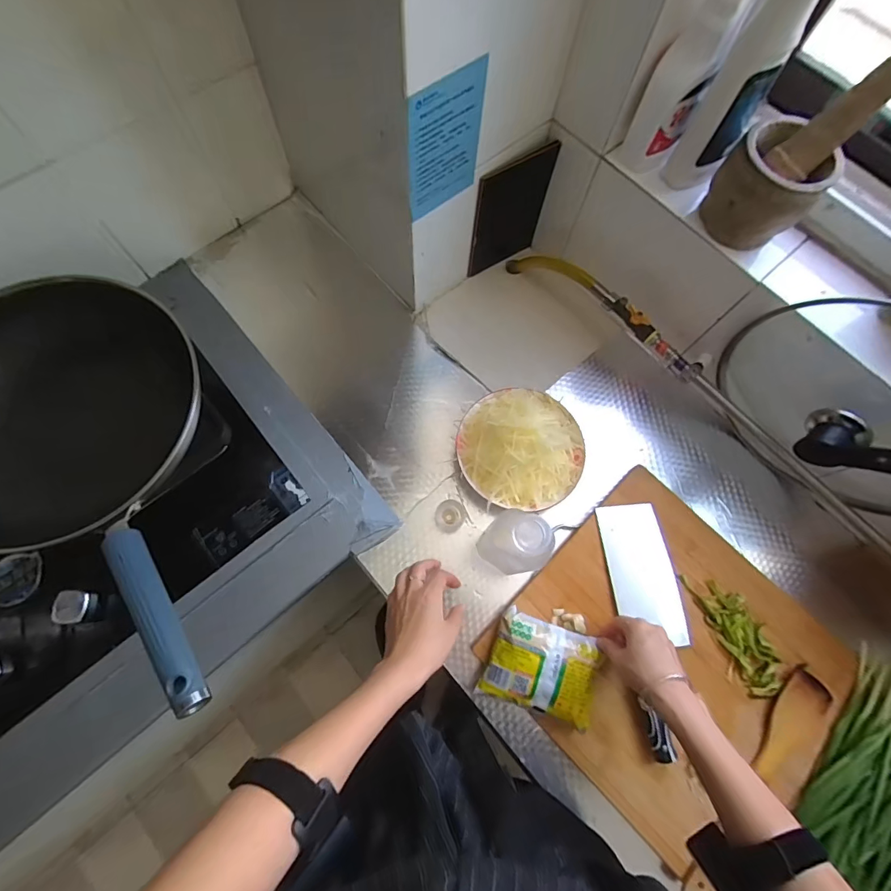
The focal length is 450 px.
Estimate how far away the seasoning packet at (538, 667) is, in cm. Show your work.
Endpoints: (492, 646), (594, 685)
True size ≈ 13.3 cm
Size in pixels = √((594 - 492)² + (685 - 646)²) = 109 px
Depth = focal length · true size / size in pixels = 450 · 13.3 / 109 = 54.9 cm
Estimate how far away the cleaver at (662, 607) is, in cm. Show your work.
Endpoints: (614, 505), (676, 761)
True size ≈ 34.0 cm
Size in pixels = √((676 - 614)² + (761 - 505)²) = 263 px
Depth = focal length · true size / size in pixels = 450 · 34.0 / 263 = 58.2 cm
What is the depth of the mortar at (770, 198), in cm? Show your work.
Endpoints: (807, 122), (707, 233)
True size ≈ 16.7 cm
Size in pixels = √((807 - 707)² + (233 - 122)²) = 149 px
Depth = focal length · true size / size in pixels = 450 · 16.7 / 149 = 50.4 cm
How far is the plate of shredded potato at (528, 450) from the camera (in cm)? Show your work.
Endpoints: (455, 450), (585, 450)
True size ≈ 18.3 cm
Size in pixels = 585 - 455 = 130 px
Depth = focal length · true size / size in pixels = 450 · 18.3 / 130 = 63.3 cm
